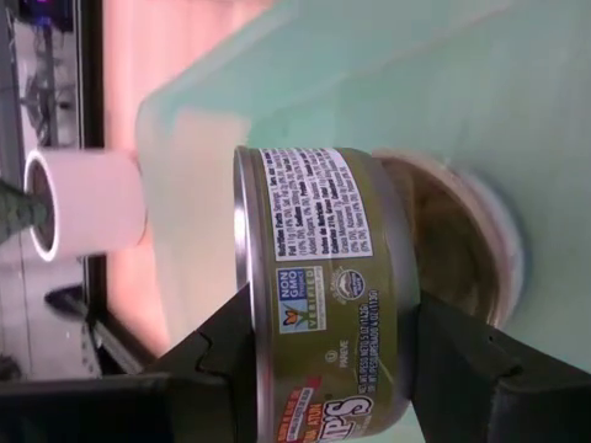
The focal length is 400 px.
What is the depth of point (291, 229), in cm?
8.4
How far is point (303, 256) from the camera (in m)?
0.082
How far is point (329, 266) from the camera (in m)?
0.082
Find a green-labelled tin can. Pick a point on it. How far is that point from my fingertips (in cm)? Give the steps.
Where the fingertips would meet: pixel (333, 295), depth: about 11.0 cm
Green-labelled tin can: pixel (324, 247), depth: about 8.4 cm
Forward = object depth - fingertip depth = 8.4 - 11.0 = -2.6 cm
Right of the fingertips: about -0.4 cm
Down from the fingertips: about -1.4 cm
Total distance = sqrt(forward^2 + right^2 + down^2) = sqrt((-2.6)^2 + (-0.4)^2 + (-1.4)^2) = 3.0 cm
